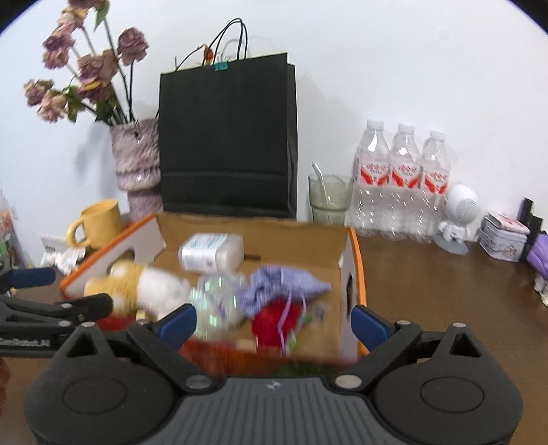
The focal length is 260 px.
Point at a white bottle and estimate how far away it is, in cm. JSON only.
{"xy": [212, 253], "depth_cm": 34.1}
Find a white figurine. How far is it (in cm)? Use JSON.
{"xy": [459, 212], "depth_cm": 39.3}
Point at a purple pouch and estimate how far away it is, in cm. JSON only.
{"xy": [281, 284], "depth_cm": 22.5}
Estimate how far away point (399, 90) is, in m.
0.377
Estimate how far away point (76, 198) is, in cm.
68.6
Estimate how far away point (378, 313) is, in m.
0.297
